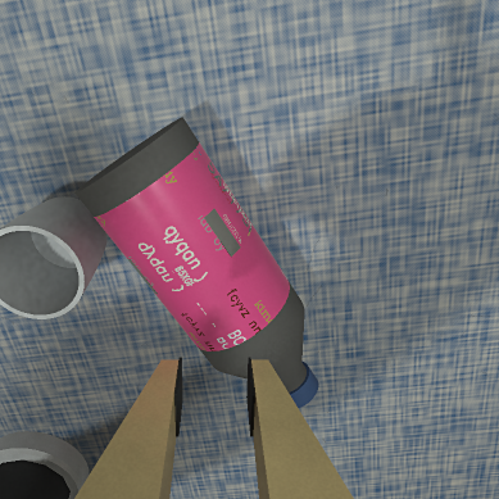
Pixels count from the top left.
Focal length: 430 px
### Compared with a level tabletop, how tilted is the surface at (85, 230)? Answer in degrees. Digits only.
87

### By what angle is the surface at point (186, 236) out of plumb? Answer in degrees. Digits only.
74

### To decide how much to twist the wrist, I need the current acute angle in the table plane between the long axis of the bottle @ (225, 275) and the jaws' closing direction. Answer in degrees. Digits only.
57

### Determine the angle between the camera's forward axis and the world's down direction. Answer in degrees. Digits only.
24

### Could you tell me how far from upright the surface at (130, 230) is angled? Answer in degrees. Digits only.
69

